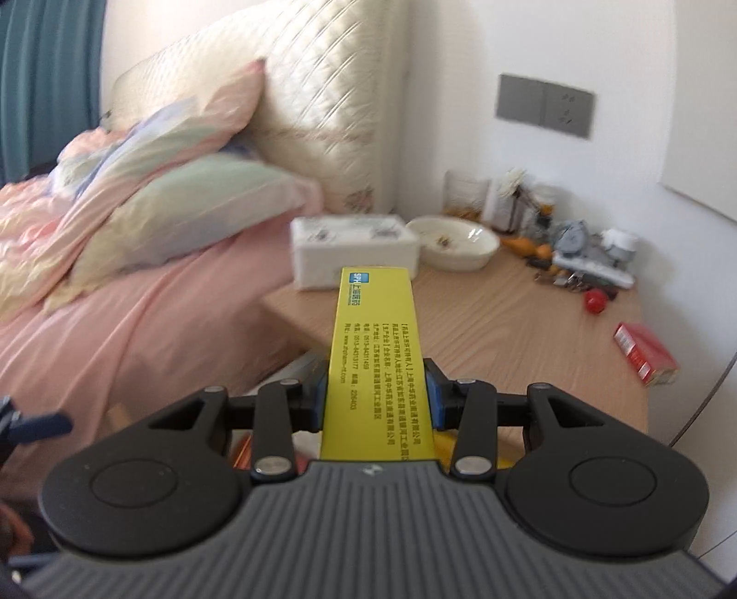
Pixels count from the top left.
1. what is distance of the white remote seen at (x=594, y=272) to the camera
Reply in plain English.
Looks like 44.0 cm.
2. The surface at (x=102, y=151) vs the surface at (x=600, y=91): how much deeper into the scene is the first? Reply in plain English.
Depth difference is 32.4 cm.
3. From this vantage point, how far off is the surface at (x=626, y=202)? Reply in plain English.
Its depth is about 46.6 cm.
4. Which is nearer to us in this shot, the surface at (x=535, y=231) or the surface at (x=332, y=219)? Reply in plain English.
The surface at (x=332, y=219), it seems.
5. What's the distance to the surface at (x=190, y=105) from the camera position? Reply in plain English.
66.2 cm.
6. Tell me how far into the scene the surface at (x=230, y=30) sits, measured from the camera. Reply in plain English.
It's about 66.4 cm away.
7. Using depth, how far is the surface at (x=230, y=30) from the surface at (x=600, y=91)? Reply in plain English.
That's roughly 87.7 cm.
